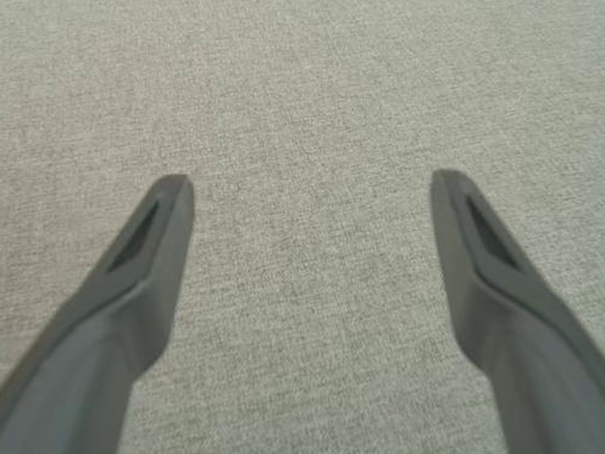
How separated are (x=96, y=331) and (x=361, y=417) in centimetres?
10.9

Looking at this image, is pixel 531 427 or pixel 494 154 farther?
pixel 494 154

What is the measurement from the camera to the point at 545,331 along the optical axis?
8.0cm

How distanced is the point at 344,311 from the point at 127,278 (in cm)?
11.5

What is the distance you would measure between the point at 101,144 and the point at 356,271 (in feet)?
0.381

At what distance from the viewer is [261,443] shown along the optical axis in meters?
0.167

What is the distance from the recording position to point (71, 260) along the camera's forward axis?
0.664 ft

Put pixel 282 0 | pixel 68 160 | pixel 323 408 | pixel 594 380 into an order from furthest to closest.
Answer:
pixel 282 0 → pixel 68 160 → pixel 323 408 → pixel 594 380

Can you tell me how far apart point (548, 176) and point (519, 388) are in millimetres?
172

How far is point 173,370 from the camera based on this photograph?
0.589ft

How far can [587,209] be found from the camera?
0.221 meters

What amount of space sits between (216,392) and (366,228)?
7.5cm

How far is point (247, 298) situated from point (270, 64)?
0.130 meters

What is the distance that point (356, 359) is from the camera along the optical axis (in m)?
0.182

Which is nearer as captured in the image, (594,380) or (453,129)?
(594,380)

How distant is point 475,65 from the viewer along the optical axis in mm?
281

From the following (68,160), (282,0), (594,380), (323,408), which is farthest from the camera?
(282,0)

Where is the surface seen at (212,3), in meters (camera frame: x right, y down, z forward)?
(-0.050, -0.125, 0.323)

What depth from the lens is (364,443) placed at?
16.7 cm

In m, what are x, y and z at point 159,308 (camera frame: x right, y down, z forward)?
(-0.021, 0.011, 0.088)

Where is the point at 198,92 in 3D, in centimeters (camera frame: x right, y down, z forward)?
(-4.7, -6.0, 26.4)

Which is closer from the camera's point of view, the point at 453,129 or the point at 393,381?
the point at 393,381

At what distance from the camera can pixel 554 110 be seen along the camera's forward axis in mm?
258
